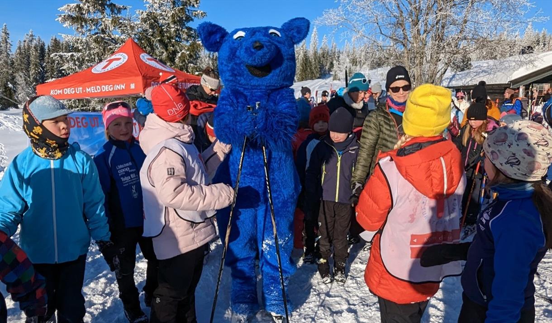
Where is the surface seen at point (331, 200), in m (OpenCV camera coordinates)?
(0.60, 0.42, 3.53)

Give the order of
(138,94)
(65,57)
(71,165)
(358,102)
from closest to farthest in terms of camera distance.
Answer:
1. (71,165)
2. (358,102)
3. (138,94)
4. (65,57)

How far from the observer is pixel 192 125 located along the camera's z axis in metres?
4.11

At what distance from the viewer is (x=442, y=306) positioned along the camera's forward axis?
3062mm

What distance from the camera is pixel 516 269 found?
1.39 meters

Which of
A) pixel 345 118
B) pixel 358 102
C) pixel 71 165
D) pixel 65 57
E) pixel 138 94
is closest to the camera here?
pixel 71 165

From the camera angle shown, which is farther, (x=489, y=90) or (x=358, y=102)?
(x=489, y=90)

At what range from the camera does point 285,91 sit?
2.82m

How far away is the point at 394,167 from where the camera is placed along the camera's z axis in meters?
1.84

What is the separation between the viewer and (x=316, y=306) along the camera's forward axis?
3096mm

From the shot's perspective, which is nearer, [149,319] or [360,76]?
[149,319]

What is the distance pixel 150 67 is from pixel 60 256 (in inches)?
309

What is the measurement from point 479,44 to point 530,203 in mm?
12980

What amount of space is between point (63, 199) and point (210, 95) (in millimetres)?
2775

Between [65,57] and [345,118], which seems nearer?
[345,118]

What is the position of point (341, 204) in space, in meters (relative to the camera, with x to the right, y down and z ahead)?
(0.71, 0.47, 3.54)

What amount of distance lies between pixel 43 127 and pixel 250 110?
1402mm

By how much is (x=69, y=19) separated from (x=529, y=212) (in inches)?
849

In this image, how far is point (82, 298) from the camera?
2.33m

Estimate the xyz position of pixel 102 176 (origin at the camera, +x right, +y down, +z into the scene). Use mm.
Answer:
(-1443, 124, 2715)

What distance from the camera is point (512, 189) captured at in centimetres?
150

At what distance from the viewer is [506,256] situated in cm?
141

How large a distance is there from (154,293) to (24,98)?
2030 inches
